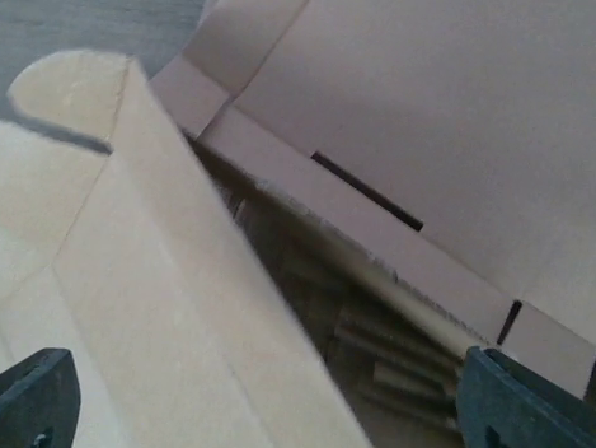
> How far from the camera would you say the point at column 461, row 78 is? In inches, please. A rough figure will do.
about 7 inches
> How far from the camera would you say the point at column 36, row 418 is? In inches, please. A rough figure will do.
about 3 inches
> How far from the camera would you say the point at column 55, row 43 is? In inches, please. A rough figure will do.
about 11 inches
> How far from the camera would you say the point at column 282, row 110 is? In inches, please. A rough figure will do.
about 8 inches
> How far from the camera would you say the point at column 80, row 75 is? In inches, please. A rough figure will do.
about 6 inches
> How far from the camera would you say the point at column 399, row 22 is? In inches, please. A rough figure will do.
about 8 inches
